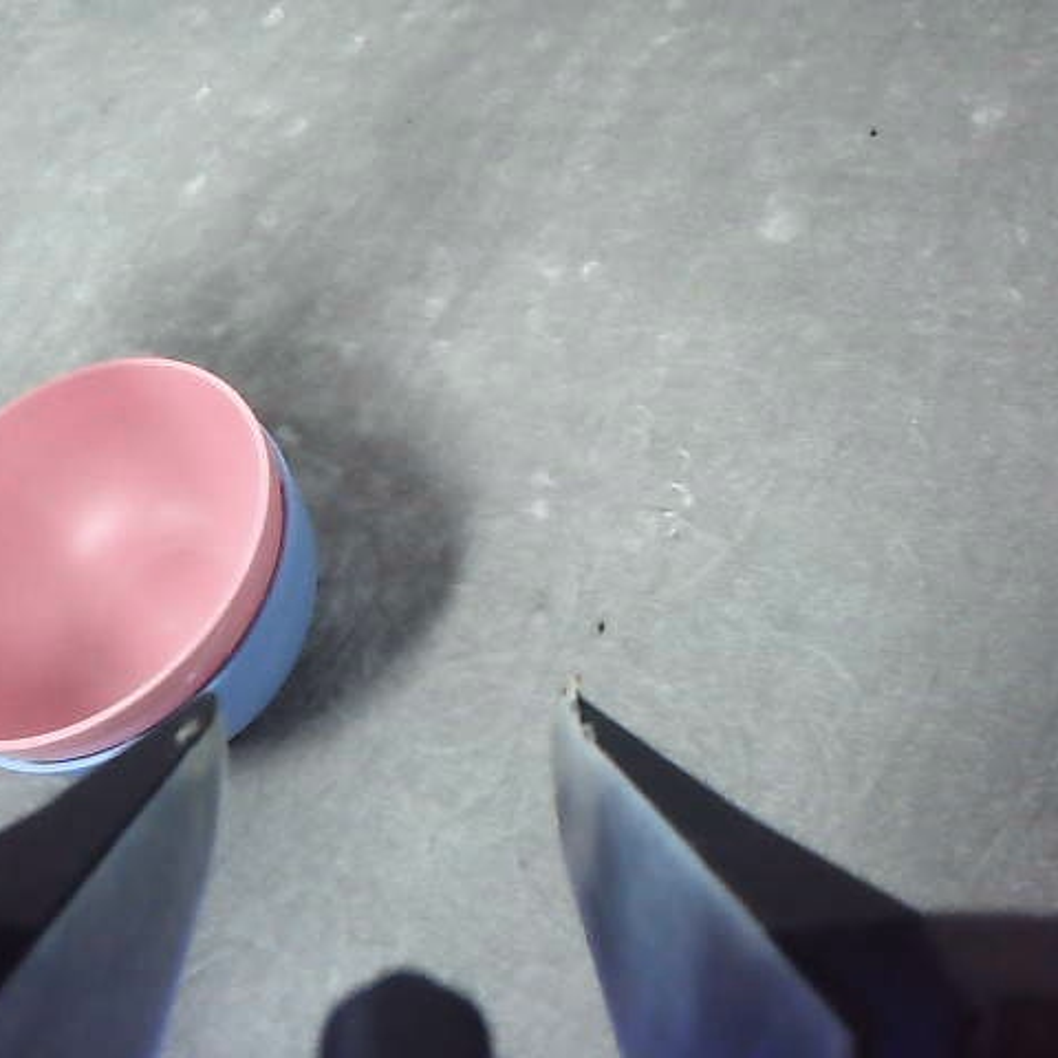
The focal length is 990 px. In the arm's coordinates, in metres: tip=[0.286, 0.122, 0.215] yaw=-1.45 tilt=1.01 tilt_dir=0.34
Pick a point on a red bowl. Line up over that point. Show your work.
Red bowl: pixel (76, 552)
Where the gripper would land: (605, 994)
Gap right in the image ≈ -0.197 m
Gap up in the image ≈ 0.172 m
Image right, in the arm's axes = (cos(yaw), sin(yaw)) = (cos(-1.45), sin(-1.45)) = (0.121, -0.993)
Image up, in the arm's axes = (-sin(yaw), cos(yaw)) = (0.993, 0.121)
Move = gap right * image right + gap up * image up = -0.197 * (0.121, -0.993) + 0.172 * (0.993, 0.121) = (0.147, 0.216) m
Goal = tip + move = (0.286, 0.122) + (0.147, 0.216) = (0.433, 0.338) m
Distance to move = sqrt(0.147^2 + 0.216^2) = 0.261 m
Already lined up (within 0.02 m)? 0.261 >= 0.02, so no
